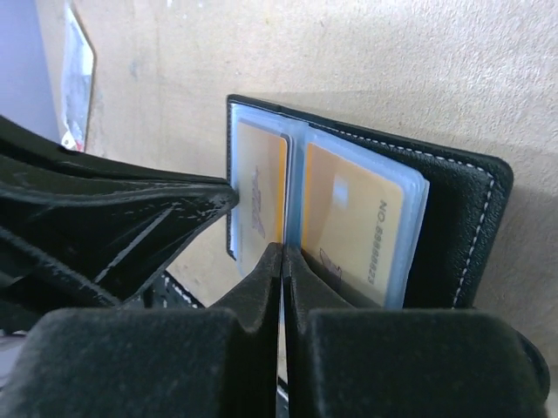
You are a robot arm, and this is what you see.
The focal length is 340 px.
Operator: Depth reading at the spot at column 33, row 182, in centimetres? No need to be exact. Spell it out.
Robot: twelve centimetres
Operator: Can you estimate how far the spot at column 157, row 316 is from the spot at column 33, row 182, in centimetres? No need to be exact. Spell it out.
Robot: twelve centimetres
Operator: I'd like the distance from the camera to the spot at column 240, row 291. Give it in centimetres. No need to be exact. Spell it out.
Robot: nine centimetres
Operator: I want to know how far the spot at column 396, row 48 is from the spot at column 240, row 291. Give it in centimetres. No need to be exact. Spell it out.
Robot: ten centimetres
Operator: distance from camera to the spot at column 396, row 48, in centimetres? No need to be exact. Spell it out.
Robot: twelve centimetres
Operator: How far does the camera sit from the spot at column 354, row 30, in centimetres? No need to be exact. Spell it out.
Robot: thirteen centimetres
